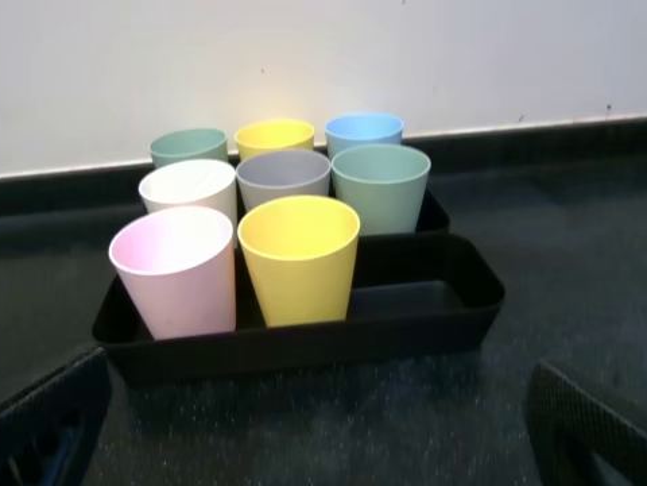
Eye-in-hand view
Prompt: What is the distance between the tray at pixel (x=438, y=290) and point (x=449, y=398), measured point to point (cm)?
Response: 10 centimetres

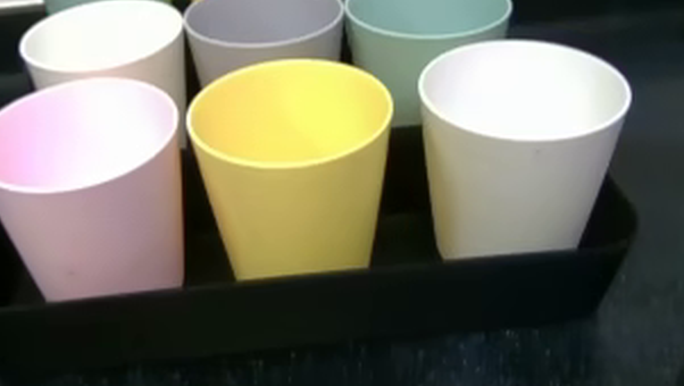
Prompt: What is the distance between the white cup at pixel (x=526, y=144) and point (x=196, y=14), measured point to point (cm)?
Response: 18 centimetres

